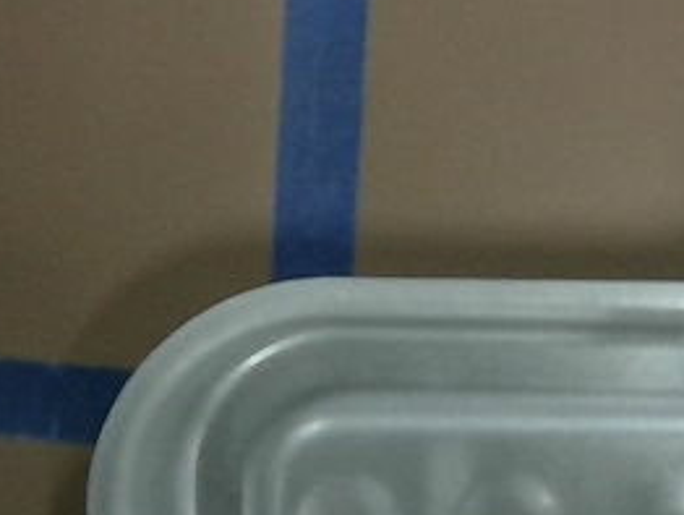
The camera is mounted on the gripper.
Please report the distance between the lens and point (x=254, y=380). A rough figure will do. 148 millimeters
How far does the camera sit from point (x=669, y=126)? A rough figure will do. 145 millimeters
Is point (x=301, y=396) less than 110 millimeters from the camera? no
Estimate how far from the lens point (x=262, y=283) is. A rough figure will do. 151 millimeters
